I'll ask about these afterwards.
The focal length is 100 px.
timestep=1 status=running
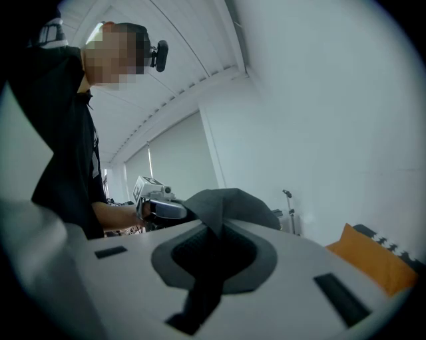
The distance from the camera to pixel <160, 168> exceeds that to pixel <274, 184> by 0.9 m.
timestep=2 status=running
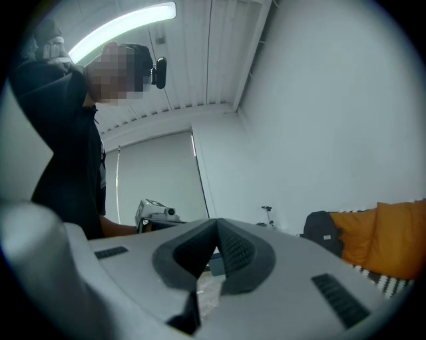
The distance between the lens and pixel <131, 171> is 1.6 m.
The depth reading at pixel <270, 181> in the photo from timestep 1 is 1.1 m.
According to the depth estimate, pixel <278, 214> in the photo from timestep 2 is 1.3 m from the camera.
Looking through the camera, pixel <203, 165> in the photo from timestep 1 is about 1.7 m away.
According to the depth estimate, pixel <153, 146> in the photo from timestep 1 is 2.2 m from the camera.
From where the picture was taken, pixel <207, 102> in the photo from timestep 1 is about 1.5 m away.
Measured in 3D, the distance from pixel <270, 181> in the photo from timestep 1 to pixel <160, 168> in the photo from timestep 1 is 2.1 m.
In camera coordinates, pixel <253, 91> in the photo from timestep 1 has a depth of 1.2 m.
